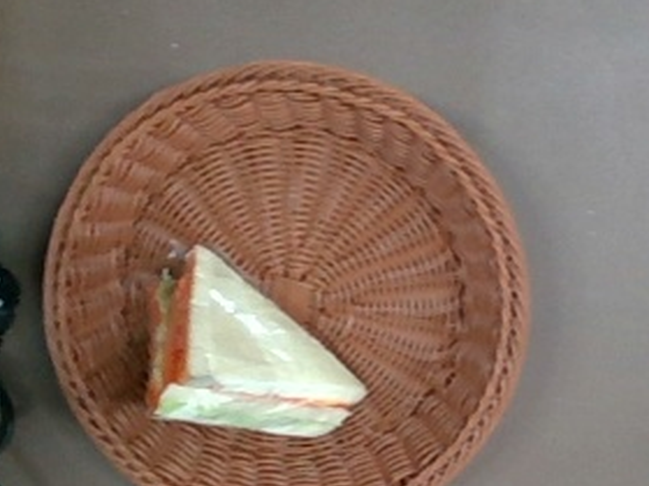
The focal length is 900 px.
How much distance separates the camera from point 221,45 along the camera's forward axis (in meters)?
0.579

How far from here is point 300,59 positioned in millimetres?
578

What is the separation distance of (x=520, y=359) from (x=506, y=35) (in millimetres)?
202

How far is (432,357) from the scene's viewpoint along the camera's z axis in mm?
583

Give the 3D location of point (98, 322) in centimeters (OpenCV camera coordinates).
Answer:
(-14.3, 5.2, 57.4)

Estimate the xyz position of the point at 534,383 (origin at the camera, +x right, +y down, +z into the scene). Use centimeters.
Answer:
(14.2, 9.5, 59.8)

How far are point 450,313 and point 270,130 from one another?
0.534 ft

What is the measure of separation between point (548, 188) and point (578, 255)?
4.9cm

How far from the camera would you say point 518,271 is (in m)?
0.529

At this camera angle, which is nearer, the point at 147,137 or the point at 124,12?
the point at 147,137

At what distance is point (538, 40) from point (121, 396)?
34.7 cm

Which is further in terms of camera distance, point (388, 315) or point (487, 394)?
point (388, 315)

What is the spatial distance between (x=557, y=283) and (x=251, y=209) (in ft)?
0.674

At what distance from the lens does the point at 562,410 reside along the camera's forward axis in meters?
0.599

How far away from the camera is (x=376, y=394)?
0.589m

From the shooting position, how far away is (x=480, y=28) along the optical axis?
570 millimetres

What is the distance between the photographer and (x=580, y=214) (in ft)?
1.909

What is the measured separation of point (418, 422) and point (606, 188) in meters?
0.194

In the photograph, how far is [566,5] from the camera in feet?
1.858

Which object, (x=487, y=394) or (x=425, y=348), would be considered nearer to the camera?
(x=487, y=394)

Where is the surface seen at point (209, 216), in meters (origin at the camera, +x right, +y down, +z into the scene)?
(-0.072, -0.016, 0.577)
